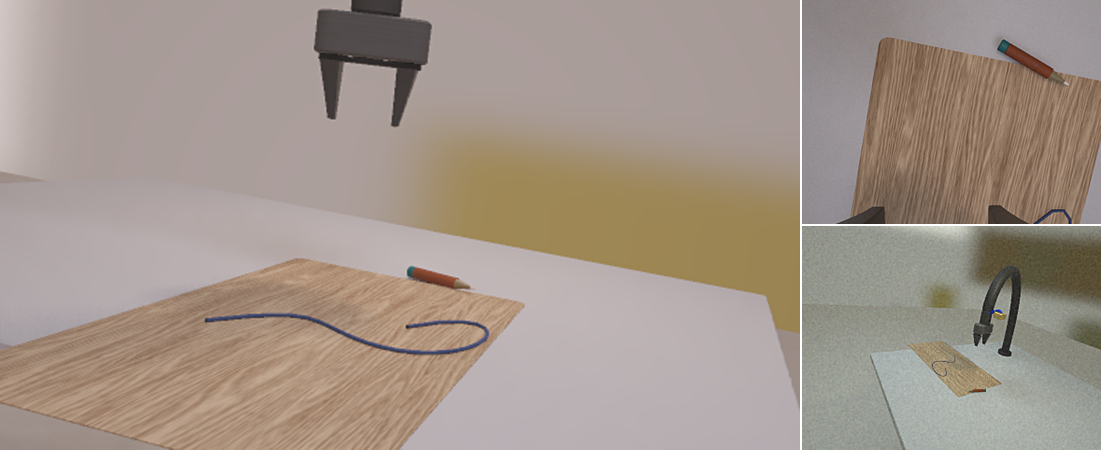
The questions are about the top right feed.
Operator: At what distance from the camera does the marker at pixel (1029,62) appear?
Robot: 29 cm
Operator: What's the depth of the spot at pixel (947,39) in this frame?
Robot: 30 cm
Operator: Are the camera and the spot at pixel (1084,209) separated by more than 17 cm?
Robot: Yes
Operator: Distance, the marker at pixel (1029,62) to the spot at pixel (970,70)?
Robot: 6 cm
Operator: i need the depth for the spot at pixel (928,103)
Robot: 31 cm
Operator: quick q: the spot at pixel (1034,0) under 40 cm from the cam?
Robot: Yes
